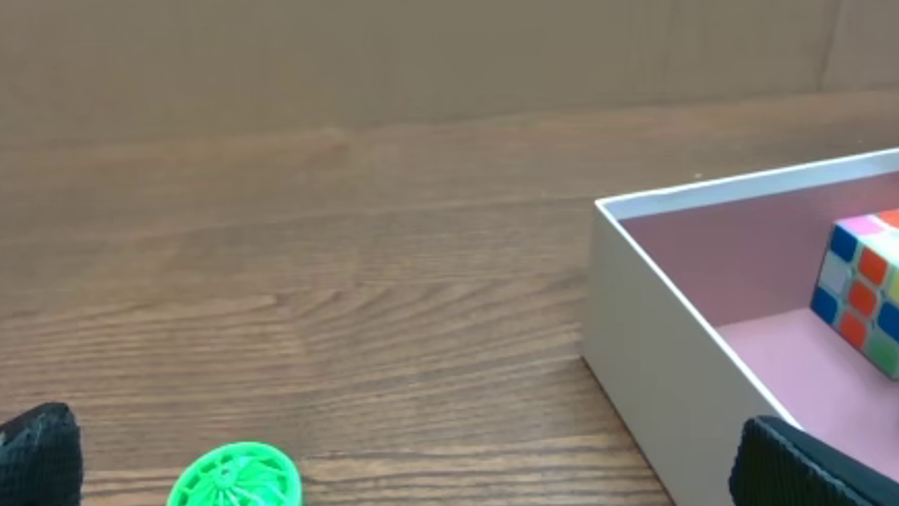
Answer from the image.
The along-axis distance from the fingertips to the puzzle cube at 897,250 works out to 0.19m.
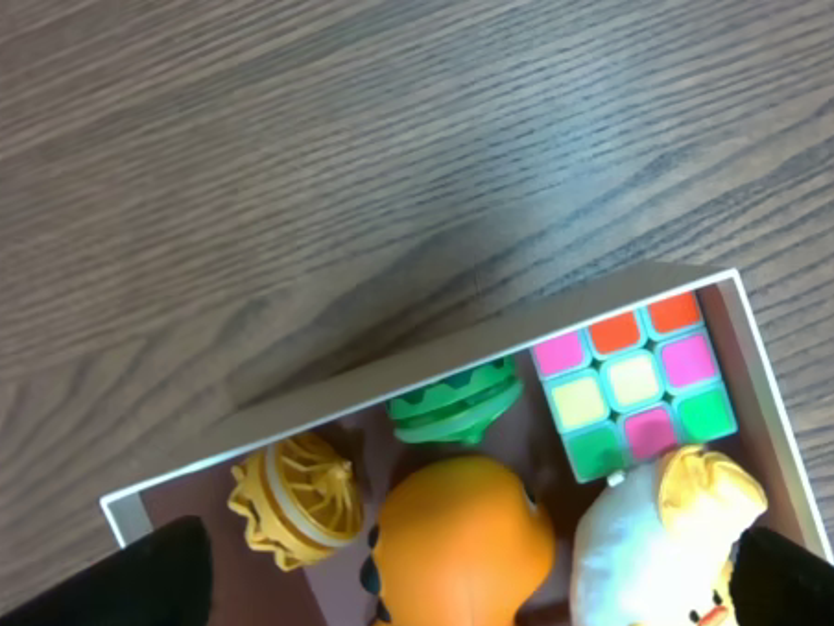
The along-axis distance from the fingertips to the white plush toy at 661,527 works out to 0.07m.
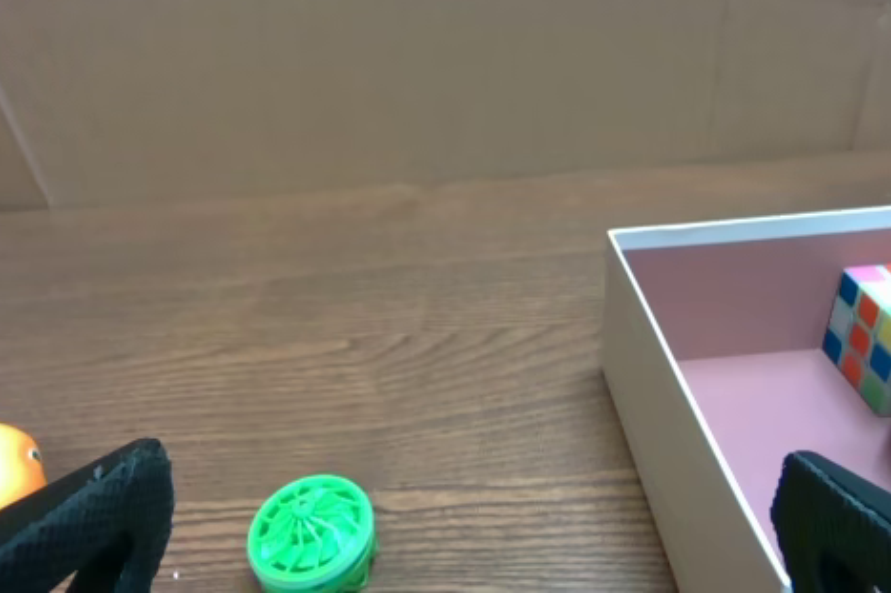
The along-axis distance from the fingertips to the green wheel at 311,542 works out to 0.10m.
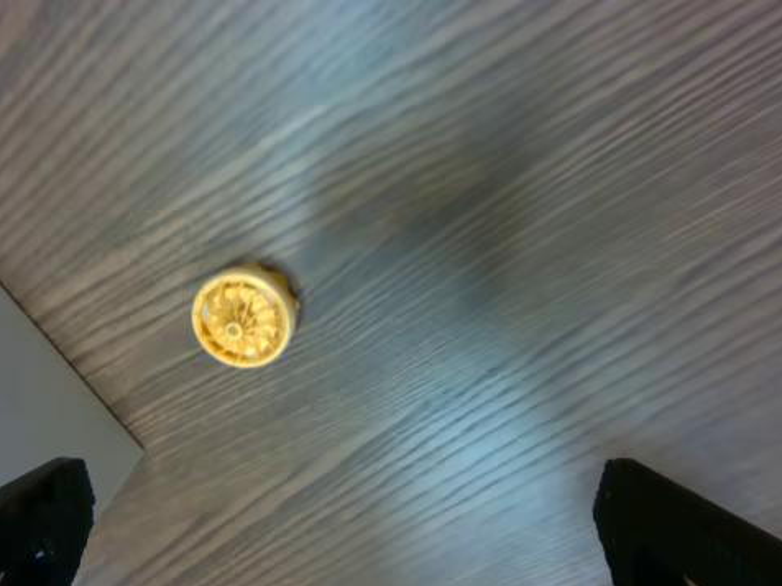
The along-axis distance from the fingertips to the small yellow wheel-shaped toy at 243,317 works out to 0.16m.
